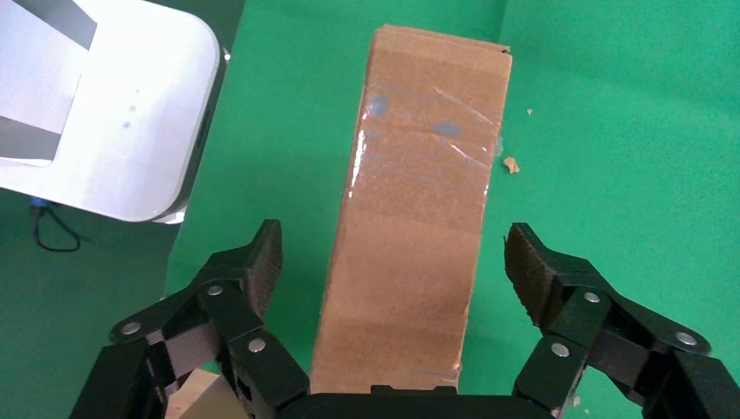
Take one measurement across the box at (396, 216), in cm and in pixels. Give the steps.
Physical size ≈ 5.1 cm
Edge pixels: (341, 207), (482, 230)
Apparent size = sqrt((482 - 341)^2 + (230 - 207)^2) = 143 px
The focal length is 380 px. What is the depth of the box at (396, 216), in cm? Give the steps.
Depth = focal length * physical size / apparent size = 380 * 5.1 / 143 = 13.6 cm
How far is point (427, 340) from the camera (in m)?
0.14
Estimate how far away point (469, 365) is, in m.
0.33
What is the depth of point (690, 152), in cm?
34.2
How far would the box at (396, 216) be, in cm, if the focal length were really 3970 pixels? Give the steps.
Depth = focal length * physical size / apparent size = 3970 * 5.1 / 143 = 141.6 cm
